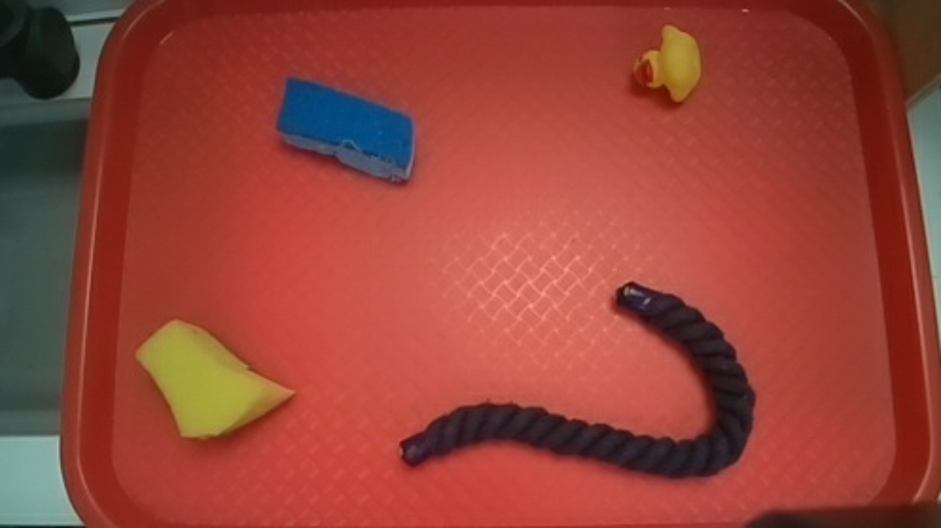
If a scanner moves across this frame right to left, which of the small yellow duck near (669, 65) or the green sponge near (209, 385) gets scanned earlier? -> The small yellow duck
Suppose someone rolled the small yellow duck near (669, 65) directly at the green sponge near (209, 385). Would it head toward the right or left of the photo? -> Left
